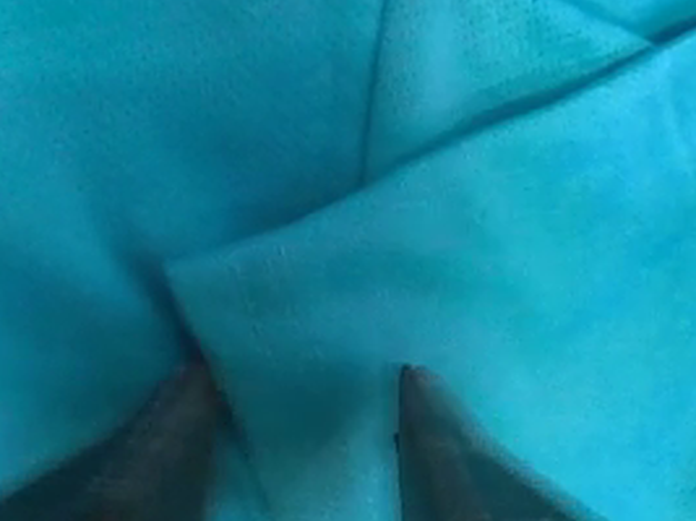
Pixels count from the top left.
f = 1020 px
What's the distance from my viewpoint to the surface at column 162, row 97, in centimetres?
13.0 centimetres
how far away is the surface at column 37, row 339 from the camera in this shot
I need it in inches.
5.3 inches
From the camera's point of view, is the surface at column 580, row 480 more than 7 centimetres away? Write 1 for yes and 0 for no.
1
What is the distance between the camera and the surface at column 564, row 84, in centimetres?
15.0 centimetres
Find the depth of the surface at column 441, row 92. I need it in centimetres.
14.2 centimetres
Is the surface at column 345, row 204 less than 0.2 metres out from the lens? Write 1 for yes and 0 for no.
1
